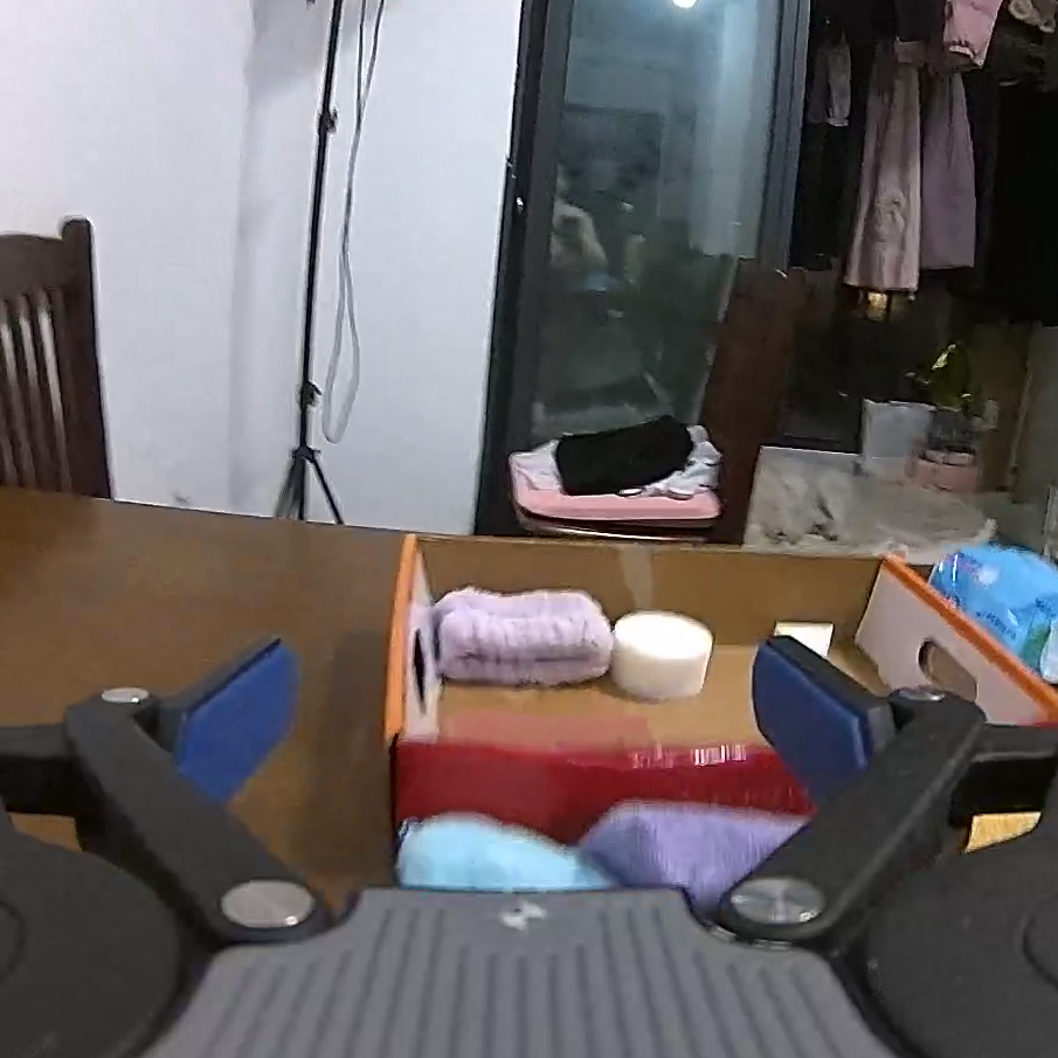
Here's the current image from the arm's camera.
If something struck the chair located at [18, 358] on its right as seen in the photo, would the chair located at [18, 358] move toward the middle or the edge of the frame?
(A) the edge
(B) the middle
Answer: A
If the screen darkens row by row starting at the top, which of the blue tissue pack located at [1023, 609] or the chair located at [18, 358] goes dark first?
(A) the chair
(B) the blue tissue pack
Answer: A
If this photo were flipped vertically, top to bottom, would the blue tissue pack located at [1023, 609] be on the left or right side of the white round sponge located at [661, 652]?
(A) right
(B) left
Answer: A
